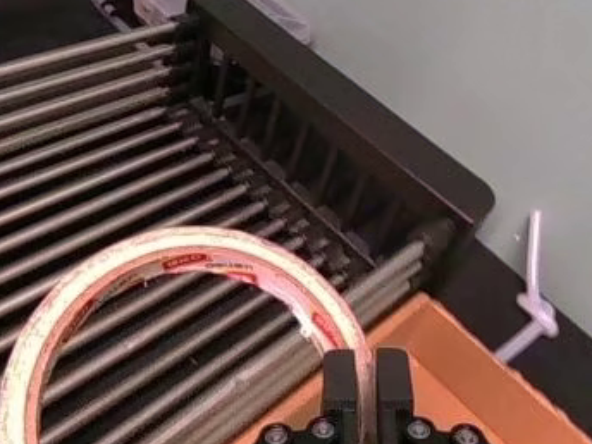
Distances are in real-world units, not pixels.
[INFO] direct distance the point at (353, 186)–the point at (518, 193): 111mm
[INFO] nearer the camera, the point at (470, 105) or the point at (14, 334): the point at (14, 334)
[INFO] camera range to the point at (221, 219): 380mm
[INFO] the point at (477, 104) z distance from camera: 395mm
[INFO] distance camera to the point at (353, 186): 356mm
